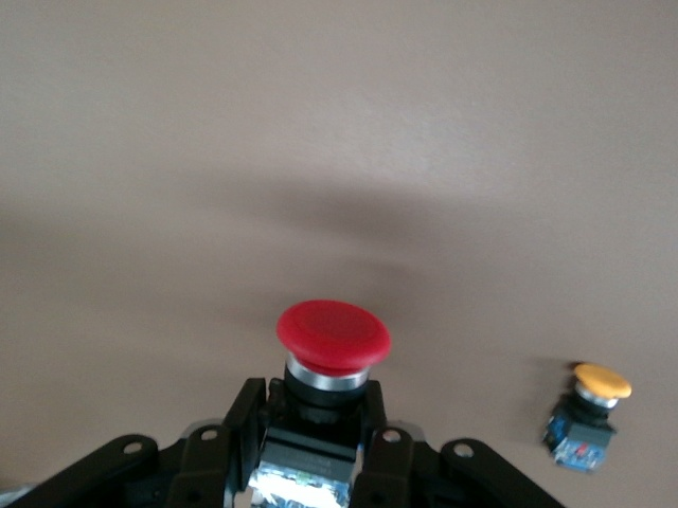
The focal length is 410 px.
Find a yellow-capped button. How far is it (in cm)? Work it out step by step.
Pixel: (588, 414)
Edge pixels: (564, 466), (606, 368)
Size in the image = √((606 − 564)² + (466 − 368)²) = 107 px
Real size ≈ 8.5 cm
Depth = focal length × real size ÷ size in the image = 410 × 8.5 ÷ 107 = 32.6 cm
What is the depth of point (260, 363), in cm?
35.8
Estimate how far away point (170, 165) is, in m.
0.330
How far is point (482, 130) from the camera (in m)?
0.303
